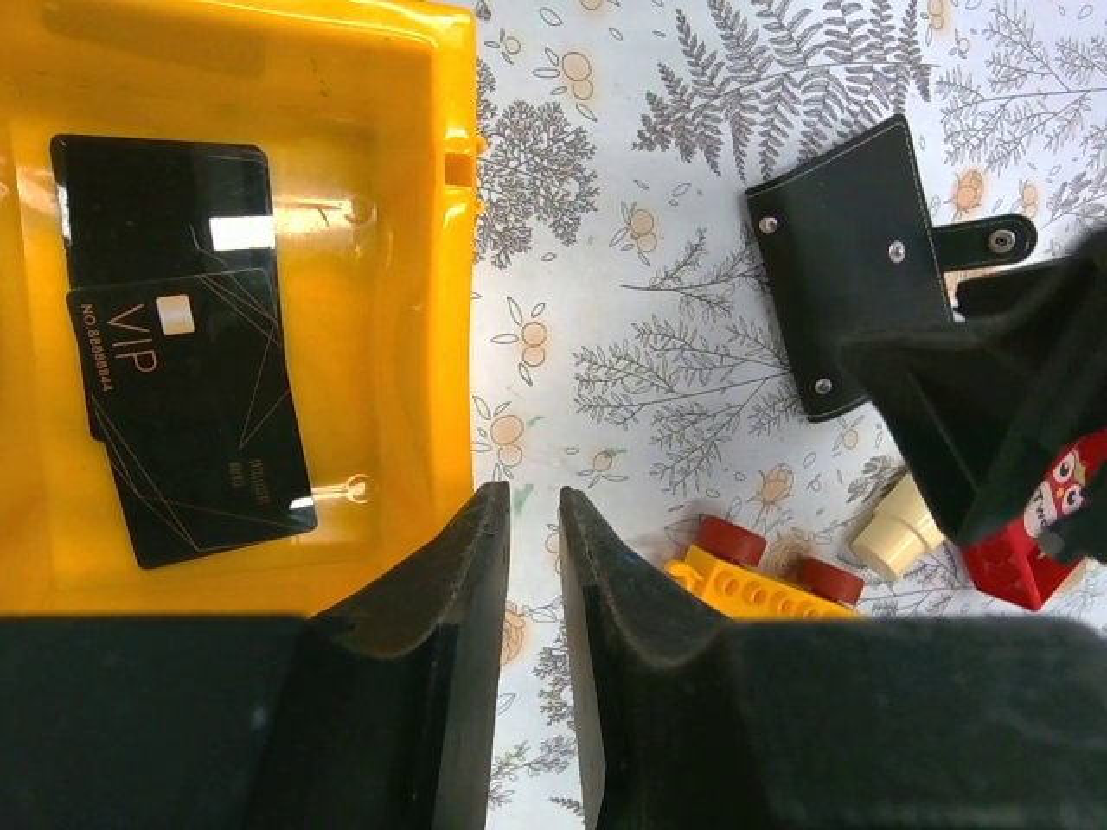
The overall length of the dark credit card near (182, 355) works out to 8 centimetres.
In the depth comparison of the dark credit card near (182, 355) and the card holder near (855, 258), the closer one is the dark credit card.
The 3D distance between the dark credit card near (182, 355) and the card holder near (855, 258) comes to 25 centimetres.
